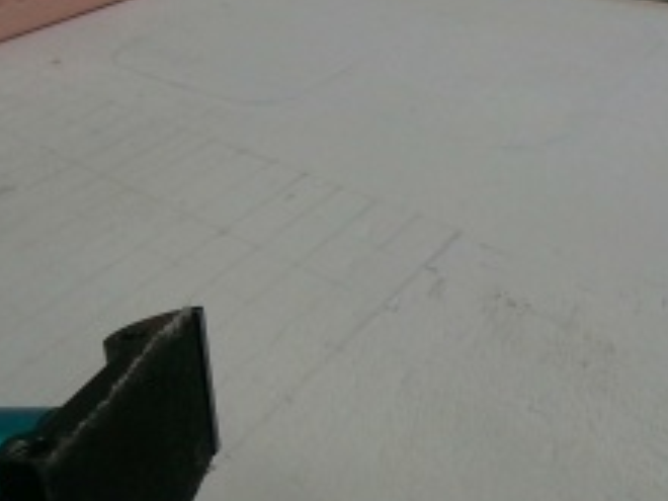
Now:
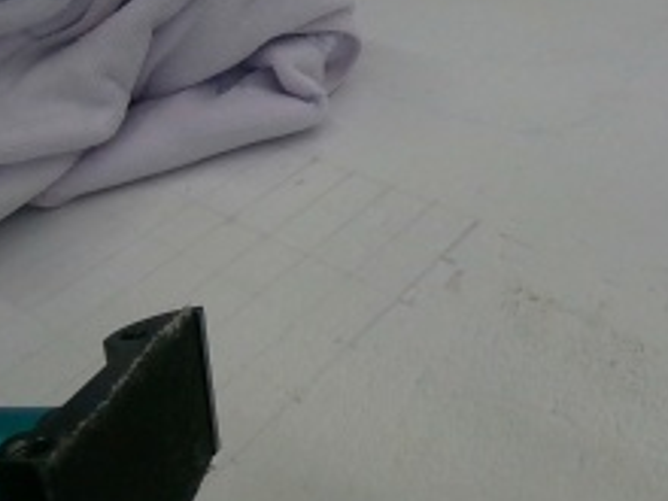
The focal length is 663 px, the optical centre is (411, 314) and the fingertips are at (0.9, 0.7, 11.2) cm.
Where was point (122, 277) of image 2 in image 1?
[121, 286]
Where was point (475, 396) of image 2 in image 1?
[456, 395]
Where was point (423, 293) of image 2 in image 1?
[407, 299]
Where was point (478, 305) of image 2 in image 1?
[459, 310]
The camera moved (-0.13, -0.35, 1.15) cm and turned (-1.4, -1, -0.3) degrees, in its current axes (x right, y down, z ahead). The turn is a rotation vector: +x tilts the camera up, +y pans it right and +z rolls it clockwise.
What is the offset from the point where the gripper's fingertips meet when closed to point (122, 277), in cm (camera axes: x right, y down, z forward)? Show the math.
Match in image 1: (121, 286)
Lens distortion: small, but the shift is too small to rely on once the turn is undone
Estimated depth: about 22.4 cm
Right of the camera = (x - centre x) * depth / focal length = (122 - 411) * 22.4 / 663 = -9.8 cm
Down from the camera = (y - centre y) * depth / focal length = (277 - 314) * 22.4 / 663 = -1.3 cm
From the fingertips = (right, down, depth) - fingertips = (-9.8, -1.3, 22.4) - (0.9, 0.7, 11.2) = (-10.7, -2.0, 11.2) cm
Between the fingers? no
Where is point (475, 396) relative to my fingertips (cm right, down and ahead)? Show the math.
Match in image 1: (456, 395)
Lens distortion: small
Corrected for the turn = (456, 395) rotated by (1.4, 1, 0.3) degrees = (467, 379)
Parallax in y = 379 - 396 = -17 px
Pixels from centre = 379 - 314 = 65 px
Depth = (focal length * move down - pixels from centre * move ahead) / parallax = (663 * (-0.35) - 65 * 1.15) / (-17) = (-232.05 - 74.75) / (-17) = -306.8 / (-17) = 18.0 cm
Right of the camera = (x - centre x) * depth / focal length = (475 - 411) * 18.0 / 663 = 1.7 cm
Down from the camera = (y - centre y) * depth / focal length = (396 - 314) * 18.0 / 663 = 2.2 cm
From the fingertips = (right, down, depth) - fingertips = (1.7, 2.2, 18.0) - (0.9, 0.7, 11.2) = (0.8, 1.5, 6.8) cm
Between the fingers? no
